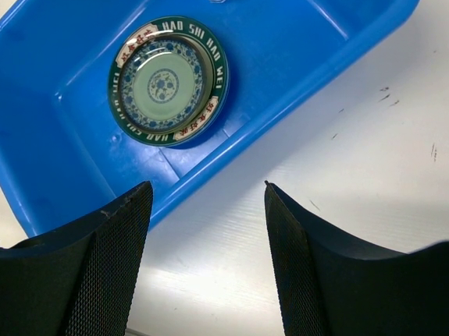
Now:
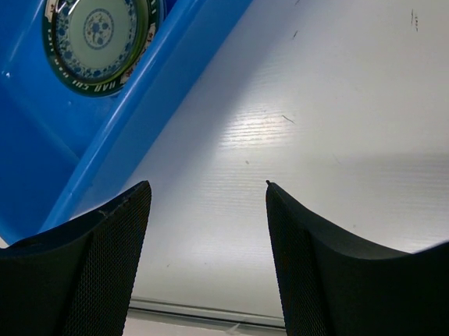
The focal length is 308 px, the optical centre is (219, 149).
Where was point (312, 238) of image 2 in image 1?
on the gripper
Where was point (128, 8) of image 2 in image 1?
[195, 77]
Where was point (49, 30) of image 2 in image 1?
[116, 74]
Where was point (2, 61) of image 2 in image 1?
[58, 85]
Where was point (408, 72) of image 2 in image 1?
[421, 192]
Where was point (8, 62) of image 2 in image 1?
[63, 87]
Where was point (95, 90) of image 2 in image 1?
[147, 137]
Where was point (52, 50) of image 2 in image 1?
[115, 91]
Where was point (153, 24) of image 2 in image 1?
[215, 97]
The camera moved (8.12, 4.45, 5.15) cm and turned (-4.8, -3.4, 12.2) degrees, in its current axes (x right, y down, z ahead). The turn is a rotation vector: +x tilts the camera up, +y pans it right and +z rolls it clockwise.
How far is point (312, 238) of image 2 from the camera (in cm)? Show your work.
Match in image 1: it moves with the camera, so can't triangulate
Depth ≈ 8.2 cm
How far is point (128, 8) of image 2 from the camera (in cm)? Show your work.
Match in image 1: (195, 77)
Lens distortion: small
Corrected for the turn = (195, 77) rotated by (4.8, 3.4, -12.2) degrees = (195, 55)
Shift in x = 195 − 128 = 67 px
Pixels from centre = 195 − 219 = -24 px
Depth = (focal length × move right − pixels from centre × move ahead) / shift = (308 × 8.12 − (-24) × 5.15) / 67 = (2500.96 − (-123.6)) / 67 = 2624.56 / 67 = 39.2 cm
